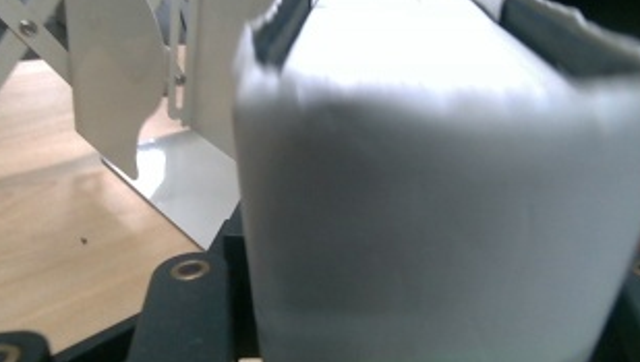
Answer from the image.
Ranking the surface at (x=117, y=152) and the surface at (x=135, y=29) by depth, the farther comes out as the surface at (x=117, y=152).
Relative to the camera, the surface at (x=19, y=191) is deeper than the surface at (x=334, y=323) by 0.237 m.
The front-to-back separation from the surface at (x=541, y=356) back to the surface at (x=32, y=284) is 0.188 m.
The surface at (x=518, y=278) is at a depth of 0.054 m.
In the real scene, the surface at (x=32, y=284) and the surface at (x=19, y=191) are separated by 0.082 m, point to point.
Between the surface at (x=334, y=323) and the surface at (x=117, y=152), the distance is 0.278 m.
